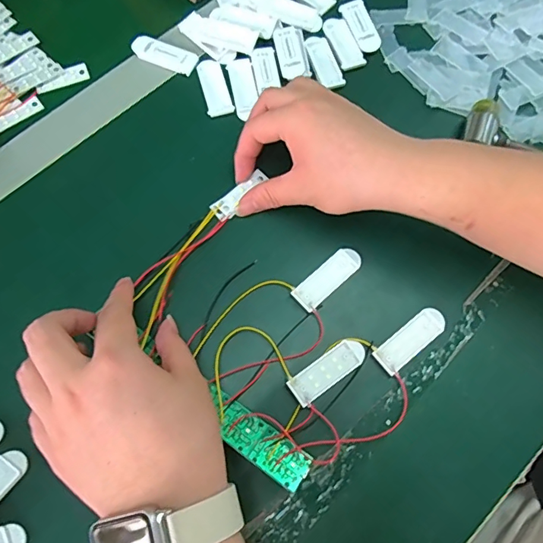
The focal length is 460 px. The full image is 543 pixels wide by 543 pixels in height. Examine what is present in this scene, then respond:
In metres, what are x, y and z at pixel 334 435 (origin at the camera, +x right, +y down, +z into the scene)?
(0.041, 0.107, 0.299)

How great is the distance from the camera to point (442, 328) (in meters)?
0.323

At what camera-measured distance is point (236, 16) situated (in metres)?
0.396

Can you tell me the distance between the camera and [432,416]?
1.012 ft

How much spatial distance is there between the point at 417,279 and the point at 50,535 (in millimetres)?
298

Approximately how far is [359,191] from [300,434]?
16.2 centimetres

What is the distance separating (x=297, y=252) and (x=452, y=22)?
0.256 metres

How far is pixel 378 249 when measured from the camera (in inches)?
13.40

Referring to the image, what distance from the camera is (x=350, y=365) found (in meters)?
0.313

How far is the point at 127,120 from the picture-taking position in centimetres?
37.6

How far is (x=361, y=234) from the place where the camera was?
1.120 feet

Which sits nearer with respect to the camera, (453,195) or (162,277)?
(453,195)

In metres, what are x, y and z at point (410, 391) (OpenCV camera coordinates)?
(0.095, 0.082, 0.312)

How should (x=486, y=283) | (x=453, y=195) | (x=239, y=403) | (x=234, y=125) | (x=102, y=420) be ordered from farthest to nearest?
(x=234, y=125) → (x=486, y=283) → (x=239, y=403) → (x=453, y=195) → (x=102, y=420)

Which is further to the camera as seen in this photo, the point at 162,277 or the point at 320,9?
the point at 320,9

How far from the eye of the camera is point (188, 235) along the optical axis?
0.344m

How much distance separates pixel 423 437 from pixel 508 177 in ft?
0.567

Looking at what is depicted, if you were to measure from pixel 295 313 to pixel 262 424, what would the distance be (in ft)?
0.263

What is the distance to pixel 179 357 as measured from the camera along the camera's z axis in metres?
0.285

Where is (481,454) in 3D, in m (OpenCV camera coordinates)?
(0.137, 0.120, 0.300)

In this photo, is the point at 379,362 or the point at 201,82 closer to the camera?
the point at 379,362

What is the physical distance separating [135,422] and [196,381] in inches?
1.91

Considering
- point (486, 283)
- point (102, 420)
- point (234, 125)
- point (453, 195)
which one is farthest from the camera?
point (234, 125)
